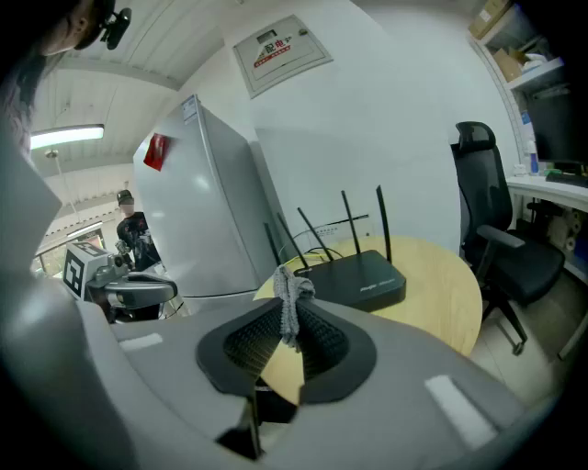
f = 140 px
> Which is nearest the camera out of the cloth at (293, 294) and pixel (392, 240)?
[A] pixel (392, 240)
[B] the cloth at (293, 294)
B
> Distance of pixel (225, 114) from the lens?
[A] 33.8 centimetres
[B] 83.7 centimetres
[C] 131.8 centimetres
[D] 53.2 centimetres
B
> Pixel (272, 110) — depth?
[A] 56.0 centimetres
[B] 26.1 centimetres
A
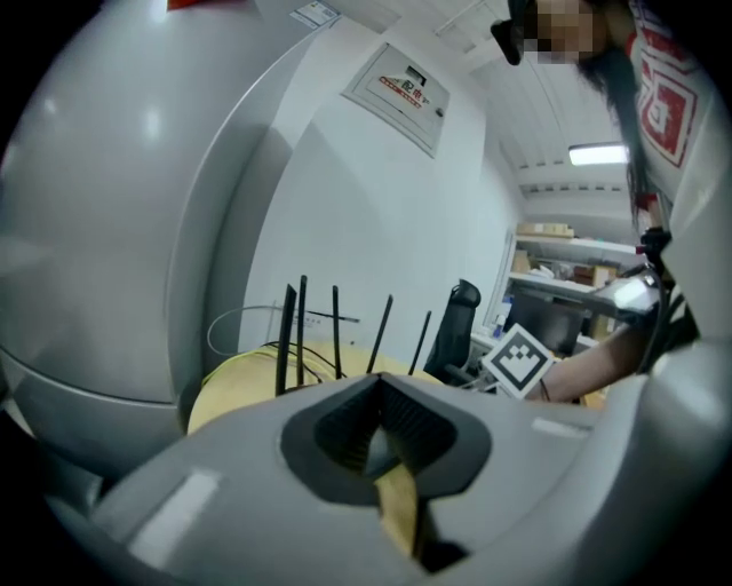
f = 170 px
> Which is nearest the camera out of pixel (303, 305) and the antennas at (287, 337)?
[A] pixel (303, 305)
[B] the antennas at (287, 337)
B
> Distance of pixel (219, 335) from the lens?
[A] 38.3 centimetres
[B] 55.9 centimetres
B
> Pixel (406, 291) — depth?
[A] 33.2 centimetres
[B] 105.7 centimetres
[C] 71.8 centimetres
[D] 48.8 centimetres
C
